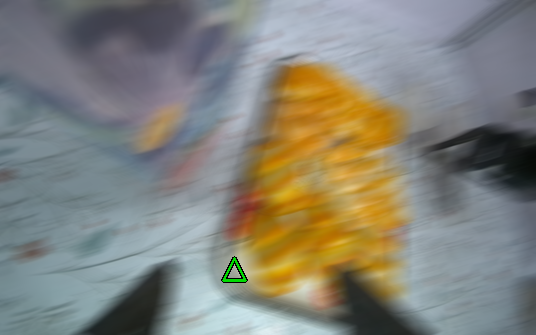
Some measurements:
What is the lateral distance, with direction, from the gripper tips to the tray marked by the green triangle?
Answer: Best guess: 0.019 m left.
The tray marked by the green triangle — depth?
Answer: It's roughly 0.220 m from the lens.
